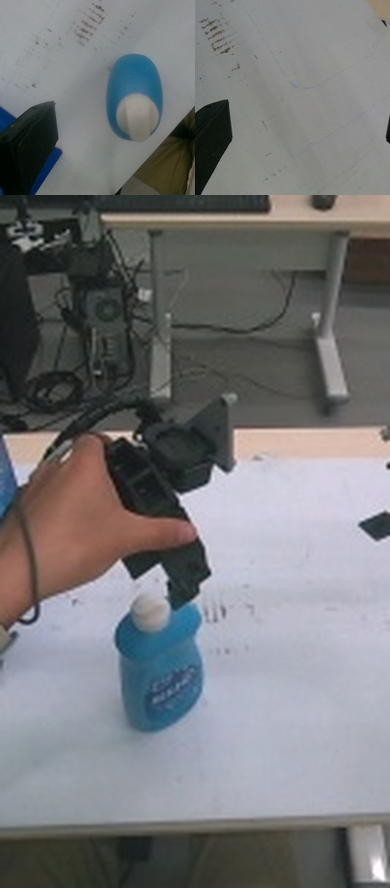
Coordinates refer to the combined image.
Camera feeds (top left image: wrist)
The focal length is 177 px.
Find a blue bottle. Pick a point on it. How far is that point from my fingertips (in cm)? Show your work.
Where the fingertips would meet: at (128, 109), depth ≈ 11.4 cm
Blue bottle: at (135, 97), depth ≈ 14.1 cm
Ahead = object depth − fingertip depth = 14.1 − 11.4 = 2.7 cm
Right of the fingertips ≈ 0.8 cm
Down from the fingertips ≈ -0.8 cm
Straight-line distance = √(ahead² + right² + down²) = √(2.7² + 0.8² + (-0.8)²) = 2.9 cm
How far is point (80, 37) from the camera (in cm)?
30.6
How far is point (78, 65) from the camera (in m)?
0.316
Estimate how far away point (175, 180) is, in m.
0.470
